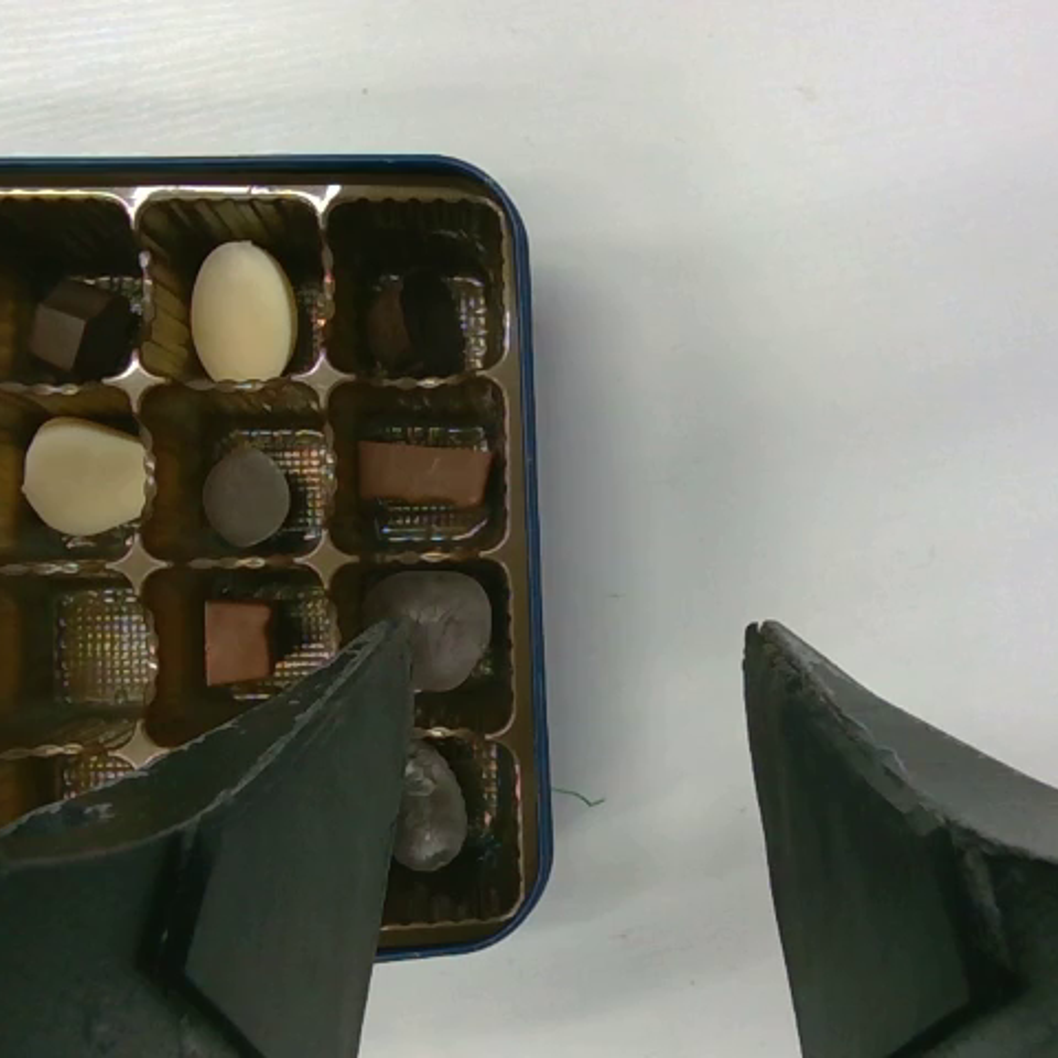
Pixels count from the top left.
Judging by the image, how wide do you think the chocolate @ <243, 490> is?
2.4 centimetres
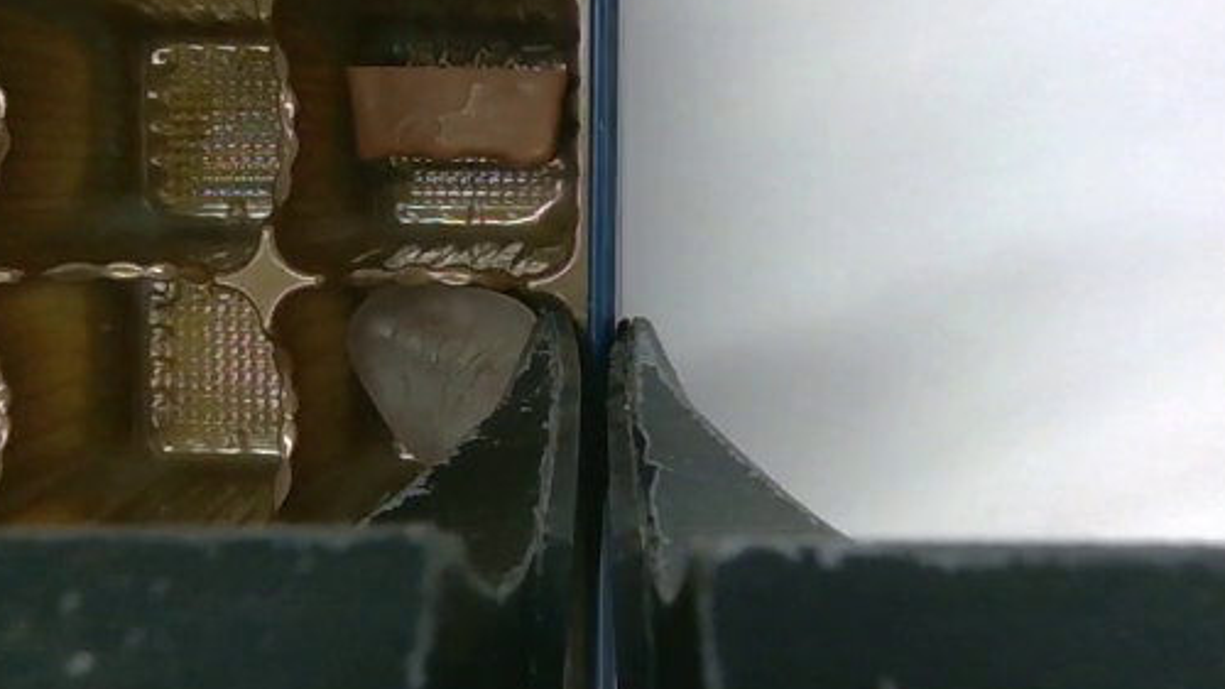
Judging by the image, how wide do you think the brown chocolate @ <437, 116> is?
1.5 centimetres
